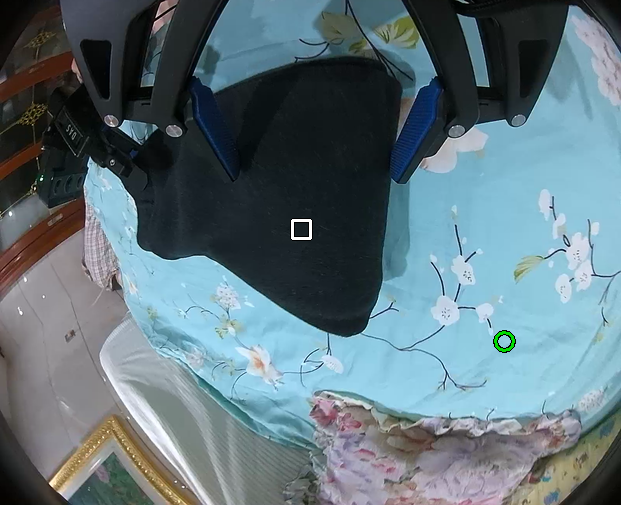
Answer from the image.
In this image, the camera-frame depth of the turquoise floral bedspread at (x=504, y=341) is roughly 0.15 meters.
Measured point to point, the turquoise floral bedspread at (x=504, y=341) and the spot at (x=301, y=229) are 0.20 meters apart.
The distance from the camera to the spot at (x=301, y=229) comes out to 0.13 meters.
